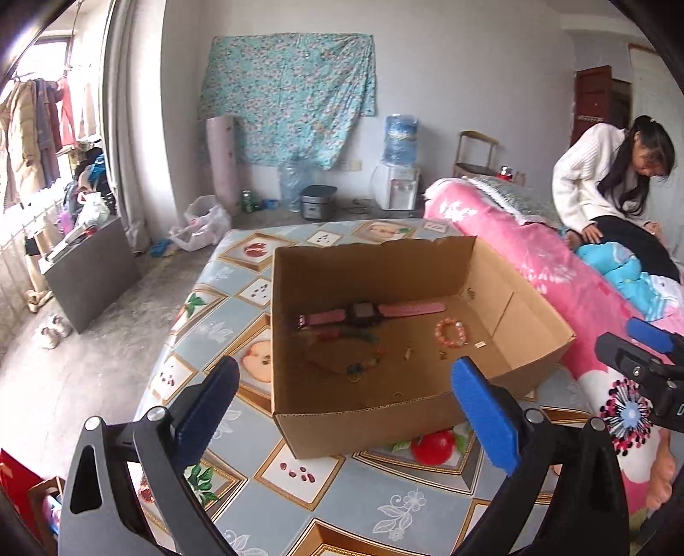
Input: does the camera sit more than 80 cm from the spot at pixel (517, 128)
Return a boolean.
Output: true
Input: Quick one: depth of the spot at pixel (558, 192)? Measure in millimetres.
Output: Depth: 683 mm.
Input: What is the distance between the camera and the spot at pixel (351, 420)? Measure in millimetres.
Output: The spot at pixel (351, 420) sits about 157 mm away.
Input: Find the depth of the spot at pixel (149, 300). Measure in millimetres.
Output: Looks like 1060 mm.
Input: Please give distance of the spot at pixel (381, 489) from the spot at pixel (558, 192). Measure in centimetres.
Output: Approximately 105.9 cm.
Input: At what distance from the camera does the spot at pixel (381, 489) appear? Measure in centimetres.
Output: 19.1 cm, roughly.
